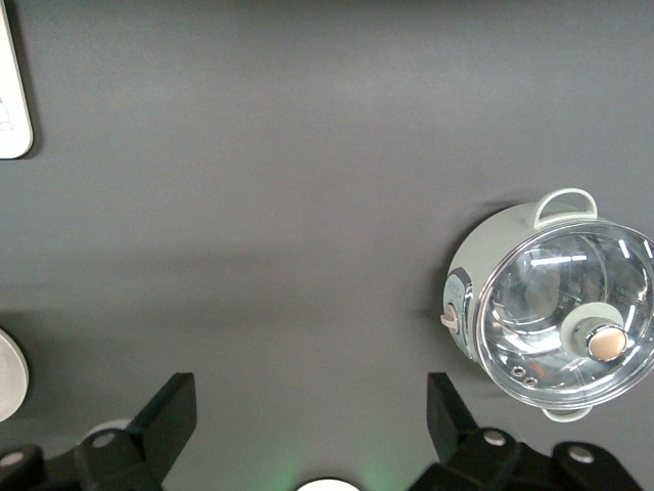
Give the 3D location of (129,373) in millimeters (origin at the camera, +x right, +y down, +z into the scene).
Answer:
(-320, 202, 626)

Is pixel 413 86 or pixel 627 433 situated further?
pixel 627 433

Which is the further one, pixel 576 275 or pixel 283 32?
pixel 576 275

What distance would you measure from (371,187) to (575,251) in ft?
0.936

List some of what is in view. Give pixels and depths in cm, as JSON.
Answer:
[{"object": "steel pot", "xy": [552, 306], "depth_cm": 56.7}]

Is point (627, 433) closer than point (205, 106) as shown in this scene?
No

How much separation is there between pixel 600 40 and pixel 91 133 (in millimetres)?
681

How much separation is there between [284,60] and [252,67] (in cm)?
4.2

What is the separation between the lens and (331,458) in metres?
0.670

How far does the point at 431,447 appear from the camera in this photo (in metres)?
0.664

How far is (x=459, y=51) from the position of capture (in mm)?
507

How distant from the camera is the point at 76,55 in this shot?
19.94 inches

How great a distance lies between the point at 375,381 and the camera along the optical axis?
0.631 meters

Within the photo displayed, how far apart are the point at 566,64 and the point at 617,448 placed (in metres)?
0.627

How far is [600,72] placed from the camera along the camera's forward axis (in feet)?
1.687

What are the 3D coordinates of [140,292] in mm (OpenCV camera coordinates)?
(-284, 67, 591)

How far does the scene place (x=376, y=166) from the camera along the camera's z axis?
21.42 inches

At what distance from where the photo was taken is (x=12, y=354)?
0.597 metres
